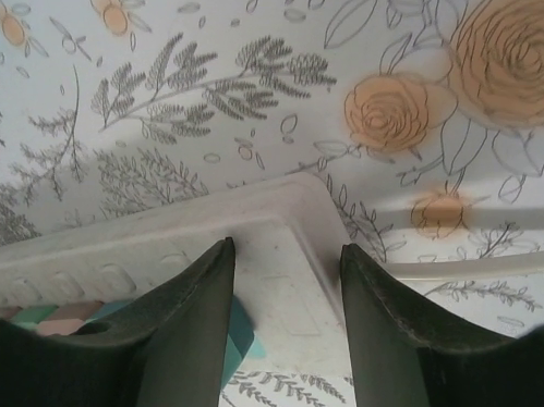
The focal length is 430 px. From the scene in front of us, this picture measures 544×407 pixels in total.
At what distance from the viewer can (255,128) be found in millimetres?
157

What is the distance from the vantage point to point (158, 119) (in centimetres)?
17.5

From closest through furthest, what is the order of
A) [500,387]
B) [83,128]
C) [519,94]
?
[500,387] < [519,94] < [83,128]

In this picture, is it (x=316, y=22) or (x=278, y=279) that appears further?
(x=278, y=279)

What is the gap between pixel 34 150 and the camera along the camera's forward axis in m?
0.223

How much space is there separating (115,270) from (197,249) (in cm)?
5.3

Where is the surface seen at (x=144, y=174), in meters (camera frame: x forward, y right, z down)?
(0.197, -0.058, -0.013)

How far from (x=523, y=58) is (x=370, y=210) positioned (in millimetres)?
69

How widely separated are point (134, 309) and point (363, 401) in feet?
0.172

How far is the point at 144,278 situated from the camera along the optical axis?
0.600ft

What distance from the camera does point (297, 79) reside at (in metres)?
0.140

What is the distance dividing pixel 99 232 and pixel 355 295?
0.146 metres

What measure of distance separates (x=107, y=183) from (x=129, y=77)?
63mm

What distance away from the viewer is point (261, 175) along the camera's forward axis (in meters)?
0.168

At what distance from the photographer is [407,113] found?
13.0 cm

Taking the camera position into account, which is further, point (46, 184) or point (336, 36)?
point (46, 184)

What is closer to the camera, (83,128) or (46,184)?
(83,128)

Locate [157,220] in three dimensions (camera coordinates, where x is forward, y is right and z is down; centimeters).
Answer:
(18.0, -4.7, 0.7)

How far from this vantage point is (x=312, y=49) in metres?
0.132

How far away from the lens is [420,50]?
0.389 ft

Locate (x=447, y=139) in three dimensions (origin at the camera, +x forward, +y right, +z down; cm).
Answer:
(12.9, 5.4, -2.0)

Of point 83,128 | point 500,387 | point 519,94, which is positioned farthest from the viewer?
point 83,128

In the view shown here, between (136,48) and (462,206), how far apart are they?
130mm
